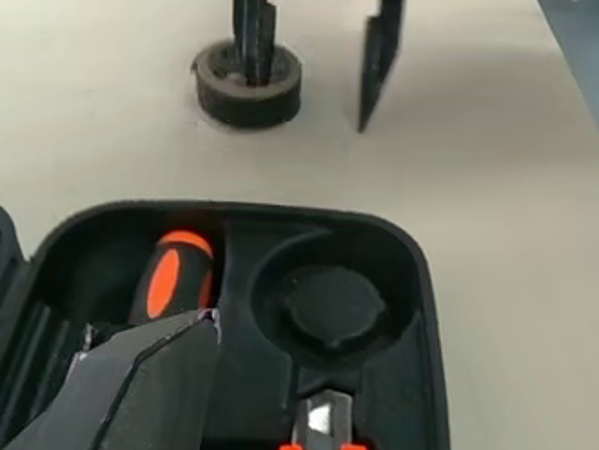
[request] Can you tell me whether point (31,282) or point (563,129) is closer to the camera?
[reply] Point (31,282) is nearer the lens.
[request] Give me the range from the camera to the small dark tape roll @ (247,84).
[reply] Estimated at 356 millimetres.
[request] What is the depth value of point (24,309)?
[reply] The camera is 249 millimetres from point (24,309).
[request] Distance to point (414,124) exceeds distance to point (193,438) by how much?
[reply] It's 255 millimetres farther away.
